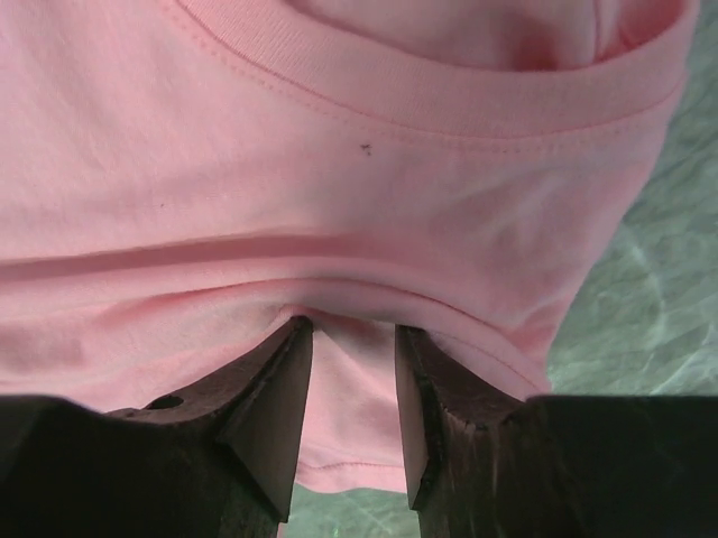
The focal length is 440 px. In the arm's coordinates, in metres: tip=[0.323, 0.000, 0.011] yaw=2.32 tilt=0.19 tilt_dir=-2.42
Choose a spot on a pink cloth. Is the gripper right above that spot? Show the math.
Pink cloth: at (226, 168)
Spot straight below the gripper: (352, 321)
Error right in the picture ≈ -0.030 m
Error up in the picture ≈ 0.058 m
Picture right, in the arm's axes = (cos(yaw), sin(yaw)) = (cos(2.32), sin(2.32)) = (-0.681, 0.732)
Picture up, in the arm's axes = (-sin(yaw), cos(yaw)) = (-0.732, -0.681)
Move = error right · picture right + error up · picture up = -0.030 · (-0.681, 0.732) + 0.058 · (-0.732, -0.681) = (-0.022, -0.061) m
Target = tip + move = (0.323, 0.000) + (-0.022, -0.061) = (0.301, -0.061) m
Length of the move = √((-0.022)² + (-0.061)²) = 0.065 m
Lined up (within 0.02 m)? 0.065 ≥ 0.02, so no
